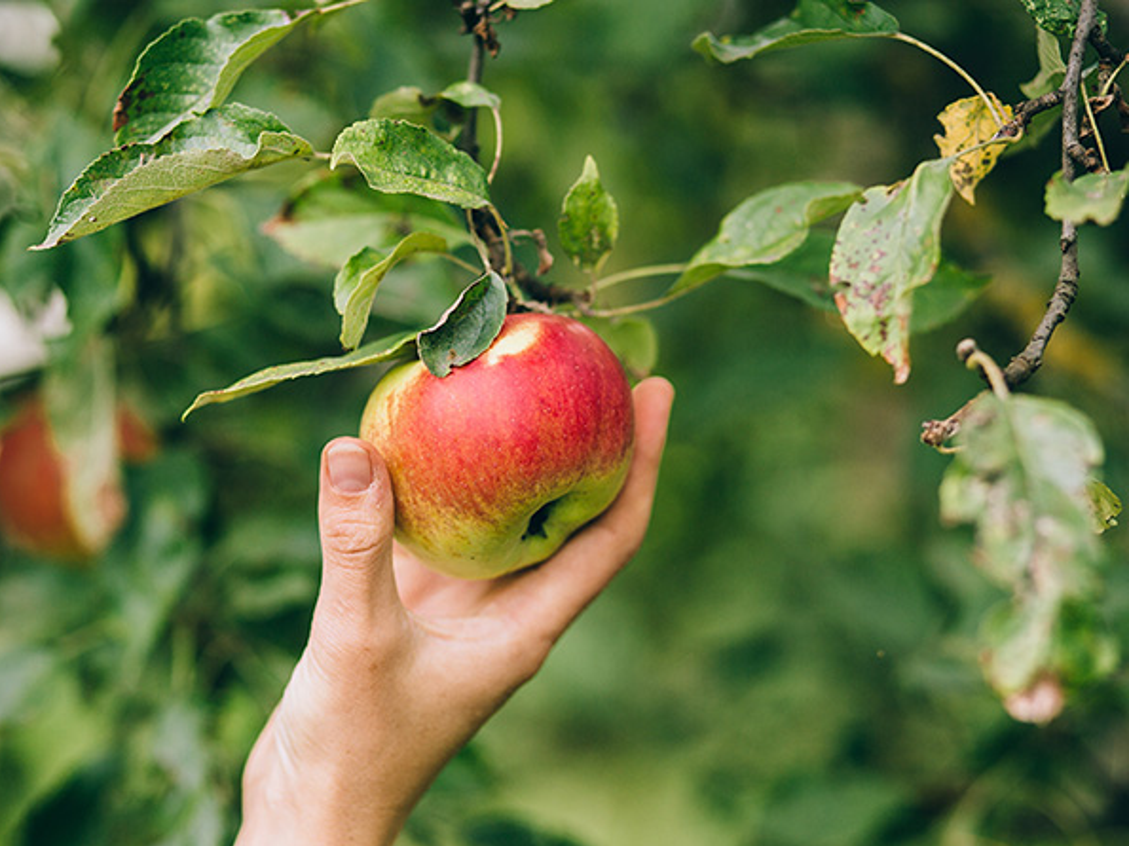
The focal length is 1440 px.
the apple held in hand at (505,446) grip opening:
3.2 inches
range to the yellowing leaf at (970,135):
15.0 inches
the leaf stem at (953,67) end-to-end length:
1.5 inches
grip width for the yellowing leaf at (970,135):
0.7 inches
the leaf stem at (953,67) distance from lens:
15.5 inches
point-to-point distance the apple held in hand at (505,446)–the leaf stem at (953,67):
6.3 inches
